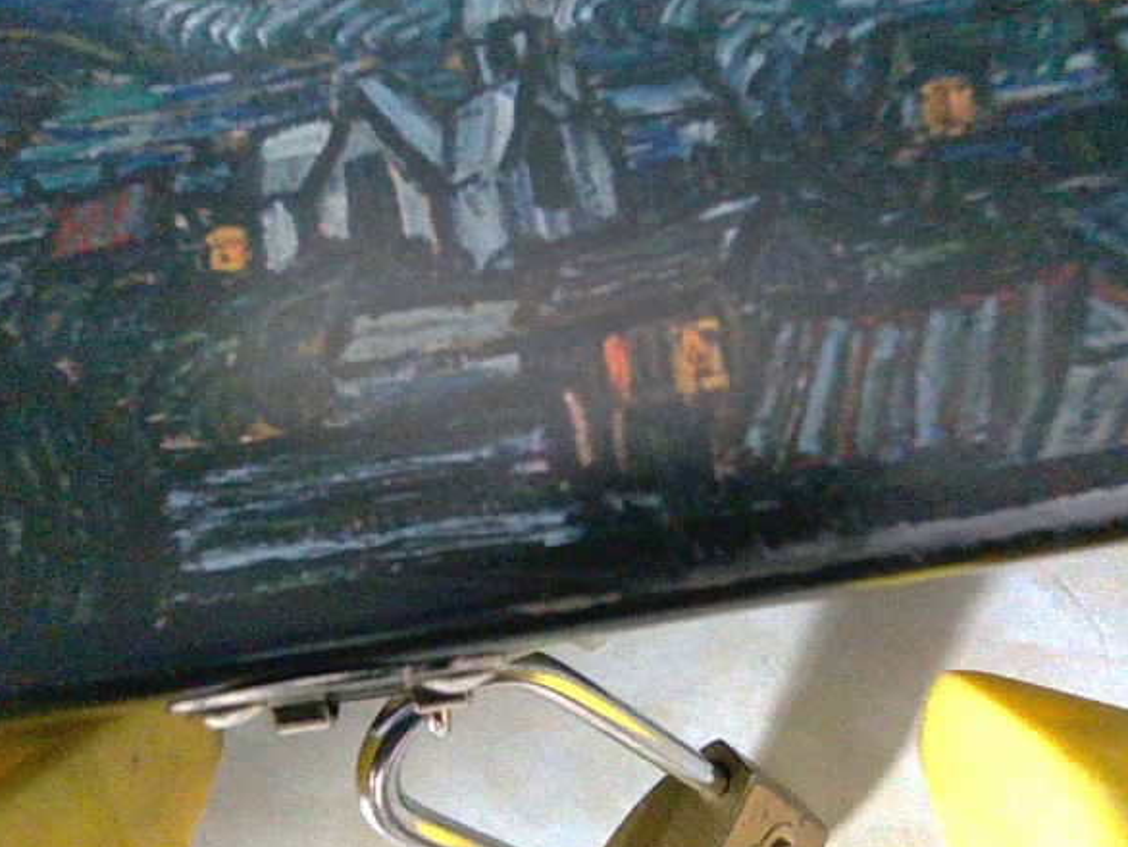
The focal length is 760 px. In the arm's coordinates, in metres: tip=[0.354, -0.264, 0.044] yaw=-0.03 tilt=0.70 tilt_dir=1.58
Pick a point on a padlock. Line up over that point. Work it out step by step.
Padlock: pixel (680, 832)
Where the gripper would land: (575, 685)
Gap right in the image: about 0.016 m
Gap up in the image: about -0.019 m
Image right, in the arm's axes = (cos(yaw), sin(yaw)) = (cos(-0.03), sin(-0.03)) = (1.000, -0.030)
Image up, in the arm's axes = (-sin(yaw), cos(yaw)) = (0.030, 1.000)
Move = gap right * image right + gap up * image up = 0.016 * (1.000, -0.030) + (-0.019) * (0.030, 1.000) = (0.015, -0.019) m
Target = tip + move = (0.354, -0.264) + (0.015, -0.019) = (0.369, -0.283) m
Distance to move = sqrt(0.015^2 + (-0.019)^2) = 0.024 m
Lined up before the move (within 0.02 m)? 0.024 >= 0.02, so no
